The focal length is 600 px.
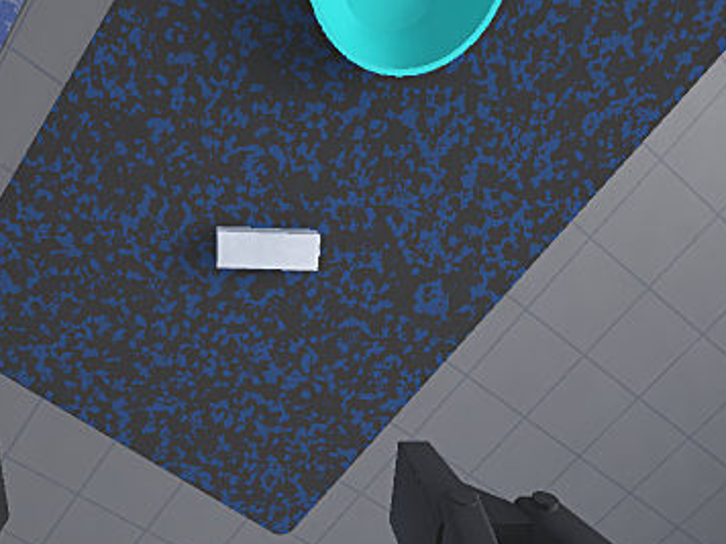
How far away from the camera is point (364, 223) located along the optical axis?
377 mm

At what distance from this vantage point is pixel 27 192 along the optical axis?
1.064 ft

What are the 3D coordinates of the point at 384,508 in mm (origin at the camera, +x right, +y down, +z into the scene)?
(13, 174, 429)

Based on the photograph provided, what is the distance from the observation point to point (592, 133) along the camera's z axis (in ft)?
1.308

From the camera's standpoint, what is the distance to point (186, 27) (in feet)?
1.082

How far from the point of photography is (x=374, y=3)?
1.142ft

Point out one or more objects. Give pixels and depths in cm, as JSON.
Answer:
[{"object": "block", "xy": [268, 249], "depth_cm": 34.8}]

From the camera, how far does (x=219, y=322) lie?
368 millimetres

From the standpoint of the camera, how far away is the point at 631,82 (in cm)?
39.7

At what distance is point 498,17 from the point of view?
0.370 m
